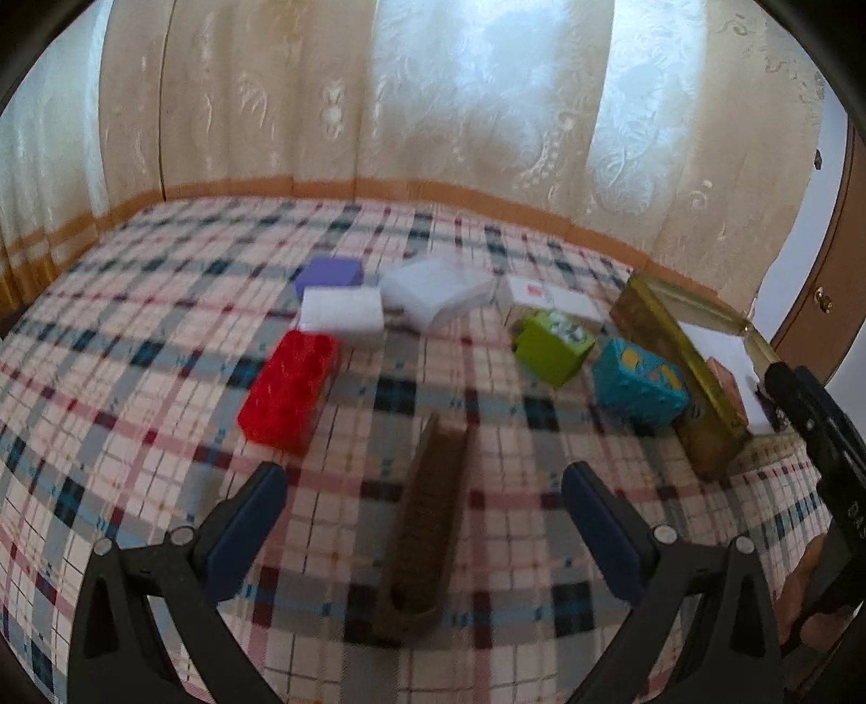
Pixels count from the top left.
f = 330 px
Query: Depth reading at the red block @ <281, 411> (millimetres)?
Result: 131
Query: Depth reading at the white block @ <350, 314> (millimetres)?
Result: 182
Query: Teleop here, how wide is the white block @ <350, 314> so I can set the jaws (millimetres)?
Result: 48
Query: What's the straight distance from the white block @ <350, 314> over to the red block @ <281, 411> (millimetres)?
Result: 73
